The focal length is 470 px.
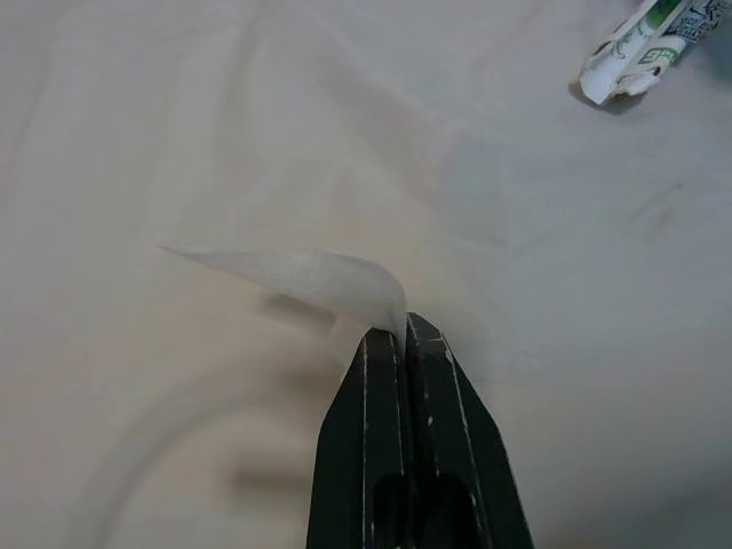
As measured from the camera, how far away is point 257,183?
221 millimetres

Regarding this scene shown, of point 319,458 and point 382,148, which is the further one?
point 382,148

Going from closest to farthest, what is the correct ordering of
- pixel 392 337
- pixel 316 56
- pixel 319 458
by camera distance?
pixel 319 458
pixel 392 337
pixel 316 56

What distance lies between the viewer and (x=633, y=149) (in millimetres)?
184

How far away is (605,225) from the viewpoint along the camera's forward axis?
174mm

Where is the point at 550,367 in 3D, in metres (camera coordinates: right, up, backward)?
(0.061, -0.032, -0.155)

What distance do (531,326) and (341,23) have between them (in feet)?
0.647

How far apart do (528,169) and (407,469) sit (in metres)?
0.156

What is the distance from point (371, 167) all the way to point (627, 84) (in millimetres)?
115

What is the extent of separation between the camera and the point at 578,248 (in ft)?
0.564

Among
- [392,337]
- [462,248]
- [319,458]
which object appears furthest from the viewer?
[462,248]

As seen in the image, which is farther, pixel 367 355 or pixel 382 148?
pixel 382 148

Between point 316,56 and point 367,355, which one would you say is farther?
point 316,56

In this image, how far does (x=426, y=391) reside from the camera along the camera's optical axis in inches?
2.90

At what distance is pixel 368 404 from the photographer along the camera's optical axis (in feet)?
0.239

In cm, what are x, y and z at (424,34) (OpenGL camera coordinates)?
(2.9, 12.2, -23.6)

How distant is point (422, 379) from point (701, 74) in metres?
0.198

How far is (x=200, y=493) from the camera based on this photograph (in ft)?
0.531

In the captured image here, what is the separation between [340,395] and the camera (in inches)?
3.00

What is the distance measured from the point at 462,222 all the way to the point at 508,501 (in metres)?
0.138

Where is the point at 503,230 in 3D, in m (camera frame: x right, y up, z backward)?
(0.053, 0.016, -0.182)

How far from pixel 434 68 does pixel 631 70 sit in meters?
0.087

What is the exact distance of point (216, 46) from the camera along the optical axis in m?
0.279
